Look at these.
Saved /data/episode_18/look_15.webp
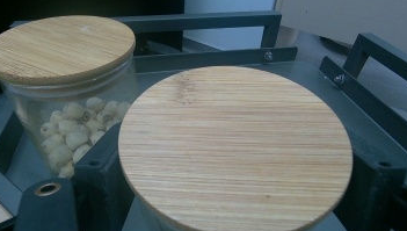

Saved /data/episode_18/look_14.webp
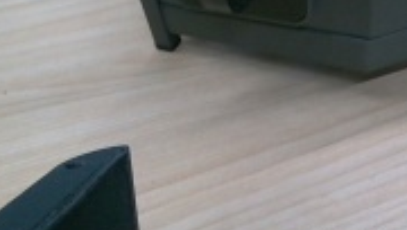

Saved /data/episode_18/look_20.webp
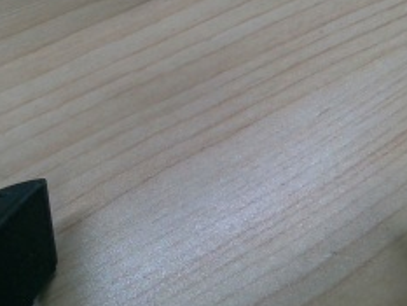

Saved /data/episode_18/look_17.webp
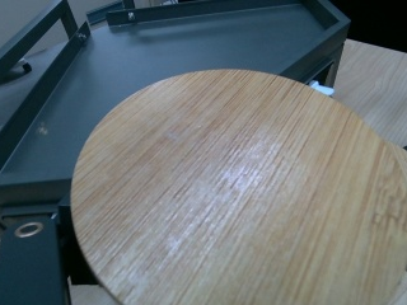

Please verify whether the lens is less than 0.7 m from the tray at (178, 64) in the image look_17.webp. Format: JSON {"estimate": true}
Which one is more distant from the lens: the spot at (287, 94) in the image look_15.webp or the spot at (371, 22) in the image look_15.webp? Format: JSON {"estimate": "spot at (371, 22) in the image look_15.webp"}
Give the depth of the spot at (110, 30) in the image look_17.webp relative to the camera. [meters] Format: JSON {"estimate_m": 0.381}
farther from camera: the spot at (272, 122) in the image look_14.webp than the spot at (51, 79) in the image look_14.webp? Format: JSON {"estimate": false}
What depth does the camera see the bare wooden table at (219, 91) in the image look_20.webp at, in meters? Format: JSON {"estimate_m": 0.156}
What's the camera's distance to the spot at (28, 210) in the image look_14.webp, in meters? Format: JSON {"estimate_m": 0.077}
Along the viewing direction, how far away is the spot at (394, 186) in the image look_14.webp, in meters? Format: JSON {"estimate_m": 0.217}
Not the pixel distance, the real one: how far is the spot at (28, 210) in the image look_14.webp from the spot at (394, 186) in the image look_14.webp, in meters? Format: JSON {"estimate_m": 0.181}
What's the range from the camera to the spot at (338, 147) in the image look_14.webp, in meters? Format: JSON {"estimate_m": 0.240}
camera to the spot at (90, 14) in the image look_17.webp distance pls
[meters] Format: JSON {"estimate_m": 1.459}
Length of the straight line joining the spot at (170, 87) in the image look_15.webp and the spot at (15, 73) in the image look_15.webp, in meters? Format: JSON {"estimate_m": 0.067}
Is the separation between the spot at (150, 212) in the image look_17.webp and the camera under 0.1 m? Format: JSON {"estimate": true}
